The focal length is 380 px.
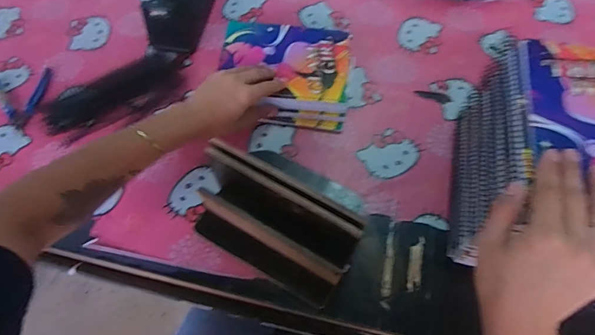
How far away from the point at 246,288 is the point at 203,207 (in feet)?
0.410

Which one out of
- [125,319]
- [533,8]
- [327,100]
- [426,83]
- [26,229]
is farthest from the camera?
[125,319]

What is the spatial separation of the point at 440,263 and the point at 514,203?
0.186m

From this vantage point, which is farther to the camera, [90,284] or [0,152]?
[90,284]

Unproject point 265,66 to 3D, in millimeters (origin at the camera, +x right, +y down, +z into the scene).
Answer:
(-49, -152, 572)

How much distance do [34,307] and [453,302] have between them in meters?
1.391

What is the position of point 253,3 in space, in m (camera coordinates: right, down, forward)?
(-0.082, -0.306, 0.708)

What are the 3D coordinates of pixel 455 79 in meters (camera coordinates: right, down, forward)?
(0.260, -0.145, 0.626)

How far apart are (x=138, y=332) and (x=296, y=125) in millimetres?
1125

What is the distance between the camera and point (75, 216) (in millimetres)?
396

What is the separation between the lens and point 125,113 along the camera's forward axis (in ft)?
1.952

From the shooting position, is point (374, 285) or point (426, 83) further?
point (426, 83)

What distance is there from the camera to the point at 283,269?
1.588ft

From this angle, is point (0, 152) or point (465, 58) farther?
point (465, 58)

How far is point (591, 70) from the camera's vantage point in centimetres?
38.4

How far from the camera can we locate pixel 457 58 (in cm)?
64.6

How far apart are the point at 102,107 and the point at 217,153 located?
28.2 centimetres

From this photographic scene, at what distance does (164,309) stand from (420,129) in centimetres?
115.7

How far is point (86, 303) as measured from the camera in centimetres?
134.1

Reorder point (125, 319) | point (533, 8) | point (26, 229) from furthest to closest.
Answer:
point (125, 319) → point (533, 8) → point (26, 229)

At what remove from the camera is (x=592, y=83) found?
378 millimetres

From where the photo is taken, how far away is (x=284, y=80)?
55.9 cm

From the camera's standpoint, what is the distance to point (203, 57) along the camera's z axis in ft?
2.146
